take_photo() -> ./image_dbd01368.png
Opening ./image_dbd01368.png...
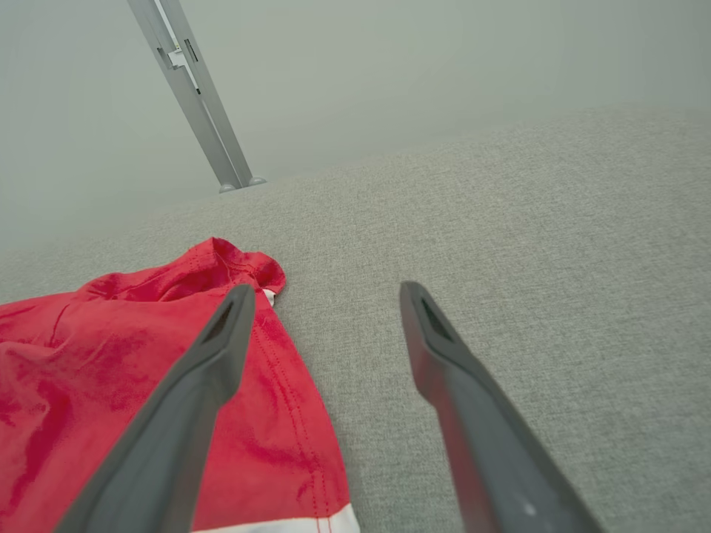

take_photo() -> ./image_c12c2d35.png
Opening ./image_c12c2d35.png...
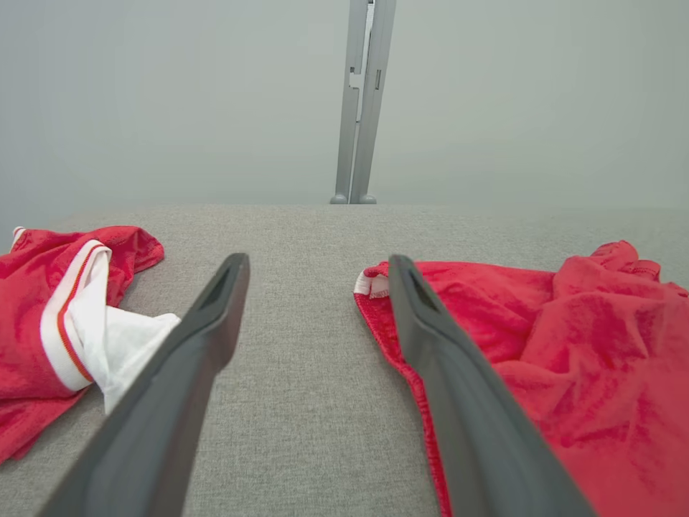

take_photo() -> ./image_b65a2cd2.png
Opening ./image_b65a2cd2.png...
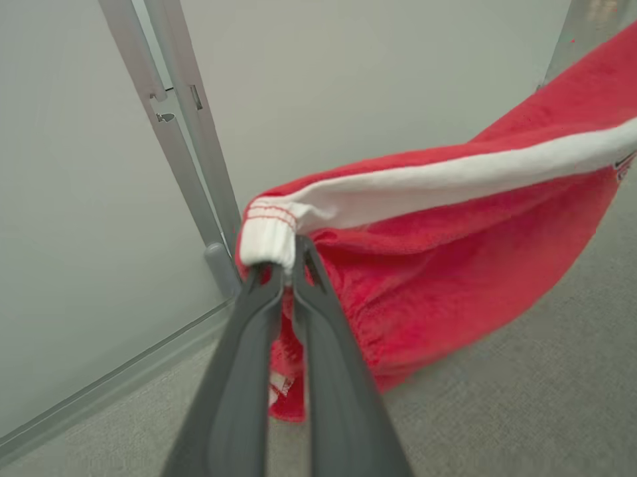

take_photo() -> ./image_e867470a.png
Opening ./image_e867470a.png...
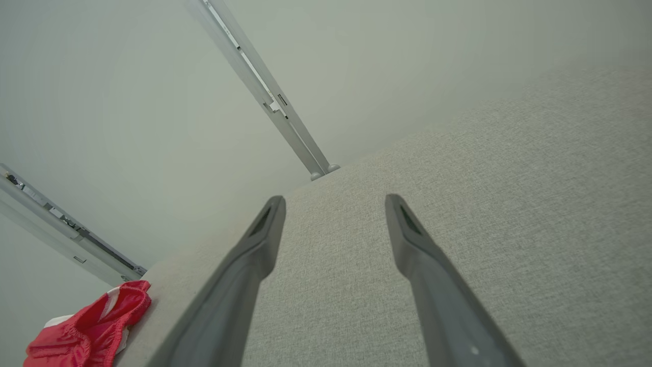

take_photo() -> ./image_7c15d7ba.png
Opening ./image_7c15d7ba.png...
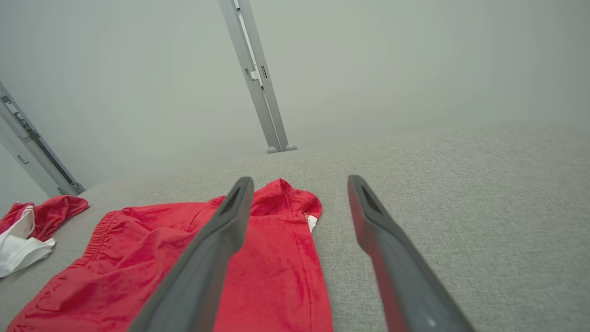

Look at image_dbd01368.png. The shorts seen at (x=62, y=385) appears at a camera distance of 7 inches.
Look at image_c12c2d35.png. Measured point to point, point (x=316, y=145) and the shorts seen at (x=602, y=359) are 24 inches apart.
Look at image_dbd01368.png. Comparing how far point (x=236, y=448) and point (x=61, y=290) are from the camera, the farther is point (x=61, y=290).
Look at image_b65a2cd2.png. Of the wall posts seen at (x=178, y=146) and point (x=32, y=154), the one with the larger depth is the wall posts seen at (x=178, y=146).
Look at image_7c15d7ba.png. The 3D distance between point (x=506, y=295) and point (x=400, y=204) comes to 5 inches.
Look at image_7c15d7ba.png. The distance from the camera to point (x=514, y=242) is 8 inches.
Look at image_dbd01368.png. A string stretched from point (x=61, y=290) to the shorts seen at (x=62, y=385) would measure 8 inches.
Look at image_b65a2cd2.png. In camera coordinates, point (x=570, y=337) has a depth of 11 inches.
